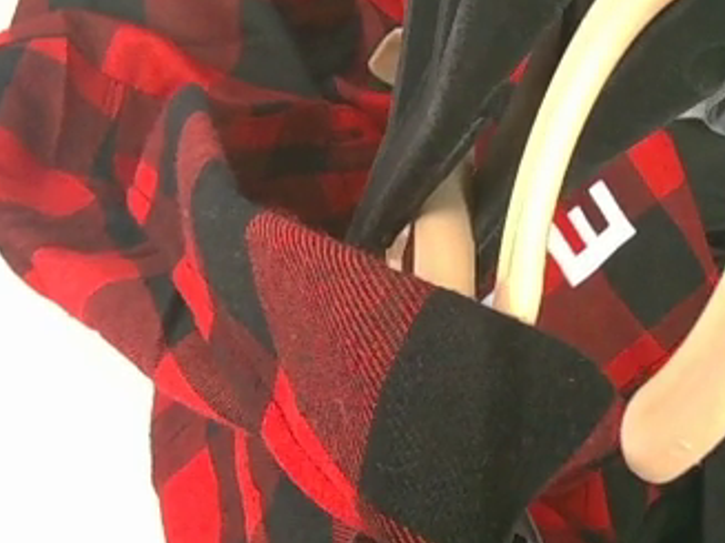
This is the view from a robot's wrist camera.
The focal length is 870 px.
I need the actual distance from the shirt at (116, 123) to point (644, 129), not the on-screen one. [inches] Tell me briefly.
Estimated: 9.5 inches.
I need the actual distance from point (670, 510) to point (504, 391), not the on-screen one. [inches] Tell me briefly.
Estimated: 13.0 inches.
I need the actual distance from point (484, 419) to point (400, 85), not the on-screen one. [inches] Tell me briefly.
Estimated: 3.6 inches.
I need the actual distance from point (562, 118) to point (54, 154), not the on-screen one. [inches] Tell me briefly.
Estimated: 9.9 inches.
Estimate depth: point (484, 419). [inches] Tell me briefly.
The depth is 4.1 inches.
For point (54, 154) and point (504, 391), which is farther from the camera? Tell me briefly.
I think point (54, 154).
